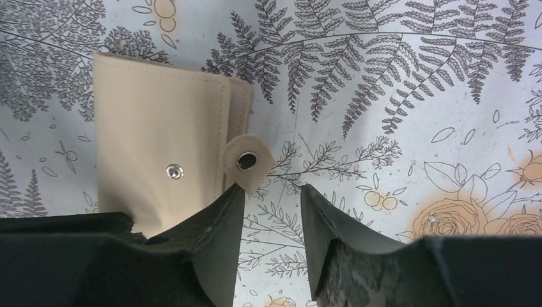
- hand lateral shift for the tan card holder at column 172, row 110: left 4.6 cm
